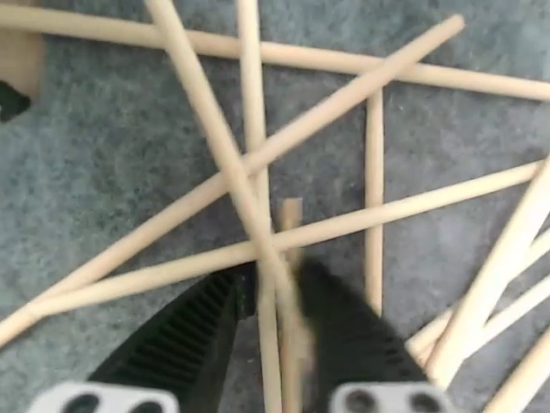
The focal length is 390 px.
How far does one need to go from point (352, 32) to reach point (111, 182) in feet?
0.283

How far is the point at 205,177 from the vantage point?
120mm

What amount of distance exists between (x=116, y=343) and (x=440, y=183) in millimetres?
121

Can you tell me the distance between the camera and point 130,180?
0.117 meters

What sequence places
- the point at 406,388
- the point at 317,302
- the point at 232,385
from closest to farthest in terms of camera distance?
the point at 406,388 < the point at 317,302 < the point at 232,385

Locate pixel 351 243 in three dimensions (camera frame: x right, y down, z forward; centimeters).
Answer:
(2.4, 1.3, 13.5)

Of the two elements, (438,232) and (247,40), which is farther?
(438,232)

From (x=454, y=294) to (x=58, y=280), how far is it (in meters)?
0.136

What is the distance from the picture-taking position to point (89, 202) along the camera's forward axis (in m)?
0.116

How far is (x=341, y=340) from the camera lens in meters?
0.094

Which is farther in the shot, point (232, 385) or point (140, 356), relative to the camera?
point (232, 385)

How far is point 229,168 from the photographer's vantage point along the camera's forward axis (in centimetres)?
11.5

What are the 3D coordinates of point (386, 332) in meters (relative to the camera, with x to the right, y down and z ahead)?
(0.026, 0.031, 0.097)

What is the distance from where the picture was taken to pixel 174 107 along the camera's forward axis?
4.56 inches

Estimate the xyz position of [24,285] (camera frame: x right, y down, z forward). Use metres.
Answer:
(-0.078, 0.024, 0.117)

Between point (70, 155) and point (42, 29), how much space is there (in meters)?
0.034

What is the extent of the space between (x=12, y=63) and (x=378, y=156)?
0.365 feet

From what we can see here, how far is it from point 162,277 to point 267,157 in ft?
0.158

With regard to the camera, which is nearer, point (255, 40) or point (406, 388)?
point (406, 388)

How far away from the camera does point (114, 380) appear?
0.081 m

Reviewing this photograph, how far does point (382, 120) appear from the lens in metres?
0.128

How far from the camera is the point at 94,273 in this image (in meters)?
0.117

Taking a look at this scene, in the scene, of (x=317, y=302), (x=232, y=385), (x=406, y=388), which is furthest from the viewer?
(x=232, y=385)
